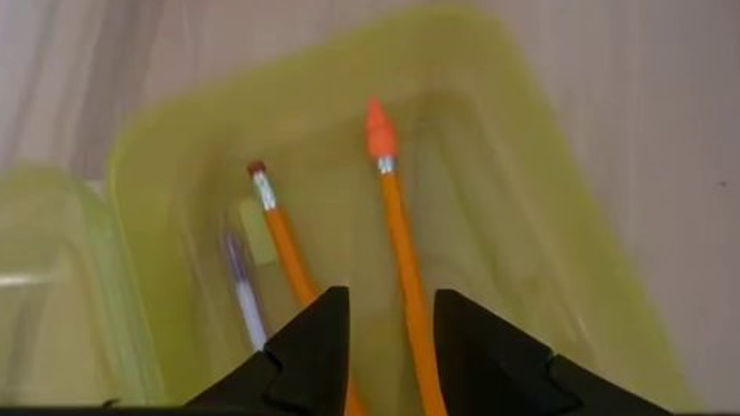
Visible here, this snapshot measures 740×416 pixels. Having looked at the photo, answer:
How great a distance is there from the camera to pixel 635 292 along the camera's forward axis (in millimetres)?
175

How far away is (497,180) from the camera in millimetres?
190

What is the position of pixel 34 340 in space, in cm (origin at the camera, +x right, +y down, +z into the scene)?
(-12.3, 4.9, 17.7)

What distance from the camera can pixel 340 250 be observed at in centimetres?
18.4

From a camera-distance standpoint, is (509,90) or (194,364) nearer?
(194,364)

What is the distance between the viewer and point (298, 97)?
203mm

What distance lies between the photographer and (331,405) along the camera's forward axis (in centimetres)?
7.1

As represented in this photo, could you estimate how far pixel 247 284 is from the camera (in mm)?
177

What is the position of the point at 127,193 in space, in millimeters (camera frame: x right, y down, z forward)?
(-91, -5, 185)

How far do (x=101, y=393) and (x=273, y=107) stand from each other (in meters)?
0.123

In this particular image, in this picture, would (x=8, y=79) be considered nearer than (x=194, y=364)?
No

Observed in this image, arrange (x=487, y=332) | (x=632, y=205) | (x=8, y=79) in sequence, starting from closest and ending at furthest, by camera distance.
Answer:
(x=487, y=332)
(x=632, y=205)
(x=8, y=79)

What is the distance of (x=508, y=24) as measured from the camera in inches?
8.24

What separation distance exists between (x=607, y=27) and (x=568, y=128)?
4.8 centimetres

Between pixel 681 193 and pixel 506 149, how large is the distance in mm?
65

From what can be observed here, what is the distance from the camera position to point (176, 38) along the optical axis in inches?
8.40

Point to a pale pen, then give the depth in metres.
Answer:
[242,283], 0.177 metres

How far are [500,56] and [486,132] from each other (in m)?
0.034
